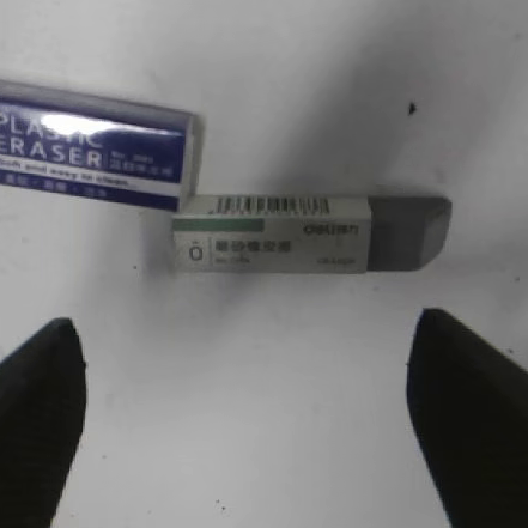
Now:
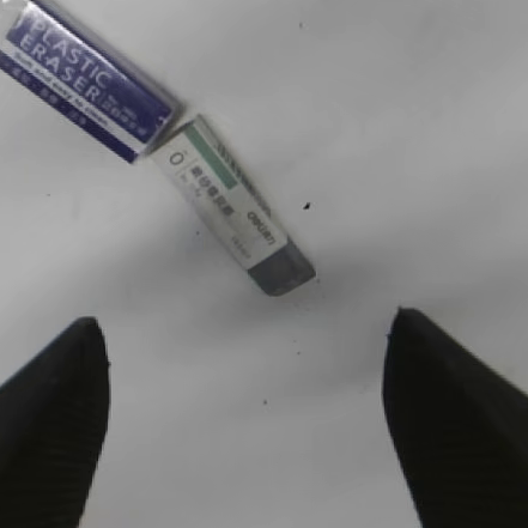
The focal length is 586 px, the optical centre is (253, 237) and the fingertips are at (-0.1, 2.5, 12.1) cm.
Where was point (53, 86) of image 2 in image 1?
[52, 174]
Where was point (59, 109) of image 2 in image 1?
[72, 193]
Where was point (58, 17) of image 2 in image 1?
[14, 99]
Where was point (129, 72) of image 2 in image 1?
[116, 113]
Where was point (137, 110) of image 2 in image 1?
[149, 152]
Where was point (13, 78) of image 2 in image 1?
[11, 186]
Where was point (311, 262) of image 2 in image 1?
[436, 194]
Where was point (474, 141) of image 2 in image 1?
out of view
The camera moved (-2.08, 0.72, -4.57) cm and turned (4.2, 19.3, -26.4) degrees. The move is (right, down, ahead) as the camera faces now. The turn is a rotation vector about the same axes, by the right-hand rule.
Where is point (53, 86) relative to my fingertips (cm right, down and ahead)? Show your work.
Match in image 1: (52, 174)
Lens distortion: small
Without the rotation = (52, 174) rotated by (-4.2, -19.3, 26.4) degrees = (-144, 61)
Disparity in x = -144 - 53 = -197 px
Pixels from centre = -144 - 253 = -397 px
Depth = (focal length * move right - pixels from centre * move ahead) / disparity = (586 * (-2.08) - (-397) * (-4.57)) / (-197) = (-1218.88 - 1814.29) / (-197) = -3033.17 / (-197) = 15.4 cm
Right of the camera = (x - centre x) * depth / focal length = (53 - 253) * 15.4 / 586 = -5.3 cm
Down from the camera = (y - centre y) * depth / focal length = (86 - 237) * 15.4 / 586 = -4.0 cm
From the fingertips = (right, down, depth) - fingertips = (-5.3, -4.0, 15.4) - (-0.1, 2.5, 12.1) = (-5.2, -6.5, 3.3) cm
Would the fingertips close on that exact spot? no
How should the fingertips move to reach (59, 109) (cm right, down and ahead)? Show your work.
Match in image 1: (72, 193)
Lens distortion: small
Without the rotation = (72, 193) rotated by (-4.2, -19.3, 26.4) degrees = (-131, 93)
Disparity in x = -131 - 59 = -190 px
Pixels from centre = -131 - 253 = -384 px
Depth = (focal length * move right - pixels from centre * move ahead) / disparity = (586 * (-2.08) - (-384) * (-4.57)) / (-190) = (-1218.88 - 1754.88) / (-190) = -2973.76 / (-190) = 15.7 cm
Right of the camera = (x - centre x) * depth / focal length = (59 - 253) * 15.7 / 586 = -5.2 cm
Down from the camera = (y - centre y) * depth / focal length = (109 - 237) * 15.7 / 586 = -3.4 cm
From the fingertips = (right, down, depth) - fingertips = (-5.2, -3.4, 15.7) - (-0.1, 2.5, 12.1) = (-5.1, -5.9, 3.6) cm
Would the fingertips close on that exact spot? no
